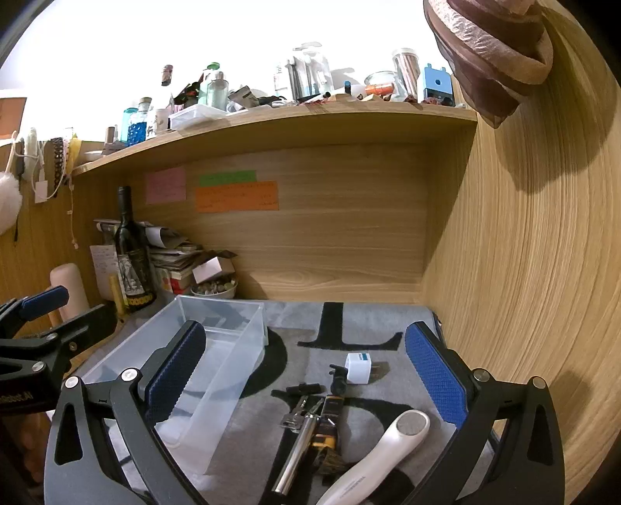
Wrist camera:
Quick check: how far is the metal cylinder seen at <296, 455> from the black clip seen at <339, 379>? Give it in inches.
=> About 4.5in, straight-line.
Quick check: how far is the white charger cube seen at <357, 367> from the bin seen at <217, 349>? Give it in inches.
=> About 8.6in, straight-line.
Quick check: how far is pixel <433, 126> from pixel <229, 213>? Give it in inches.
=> About 17.3in, straight-line.
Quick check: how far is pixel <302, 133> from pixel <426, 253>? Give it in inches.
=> About 13.2in, straight-line.
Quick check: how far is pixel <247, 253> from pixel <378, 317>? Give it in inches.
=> About 12.4in, straight-line.
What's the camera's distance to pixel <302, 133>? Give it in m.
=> Estimated at 0.330m.
